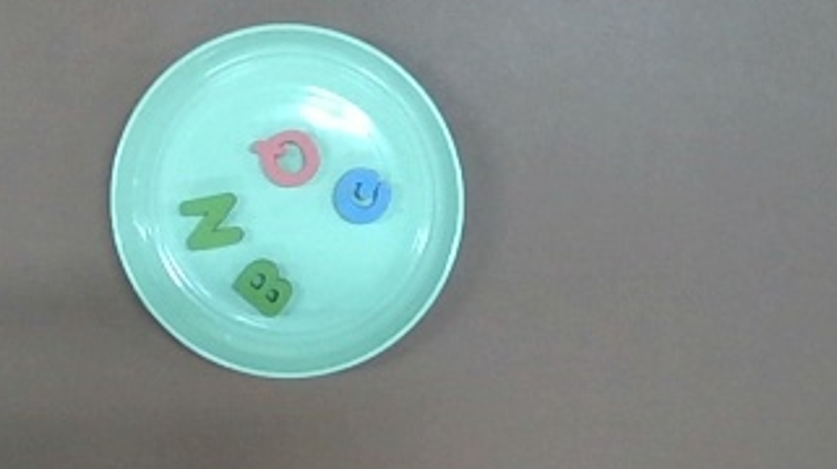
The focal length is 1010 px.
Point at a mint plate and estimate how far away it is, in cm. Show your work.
Pixel: (176, 126)
Opposite edges: (110, 201), (465, 201)
Size in pixels = 465 - 110 = 355 px
Real size ≈ 20.0 cm
Distance = focal length · real size / size in pixels = 1010 · 20.0 / 355 = 56.9 cm
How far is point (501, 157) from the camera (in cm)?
58.2
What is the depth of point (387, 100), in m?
0.570
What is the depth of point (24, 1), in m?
0.574
